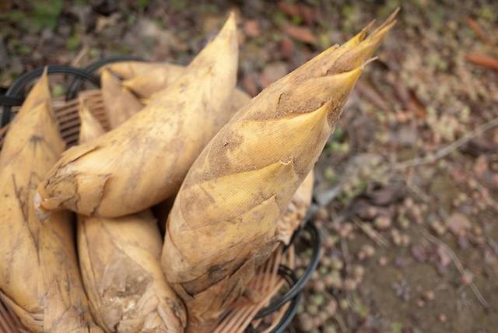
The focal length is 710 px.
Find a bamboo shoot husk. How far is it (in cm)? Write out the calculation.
Location: (149, 142)
Edge pixels: (41, 215), (237, 55)
Span in the image = sqrt((237 - 41)^2 + (215 - 55)^2) = 253 px
Actual span: about 21.9 cm
Depth = focal length * actual span / span in the image = 710 * 21.9 / 253 = 61.5 cm
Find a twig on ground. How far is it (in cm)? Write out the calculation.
Location: (457, 265)
Edge pixels: (423, 229), (489, 307)
Span in the image = sqrt((489 - 423)^2 + (307 - 229)^2) = 102 px
Actual span: about 13.4 cm
Depth = focal length * actual span / span in the image = 710 * 13.4 / 102 = 93.3 cm
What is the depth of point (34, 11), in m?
0.97
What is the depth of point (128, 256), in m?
0.61
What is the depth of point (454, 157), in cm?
106.2
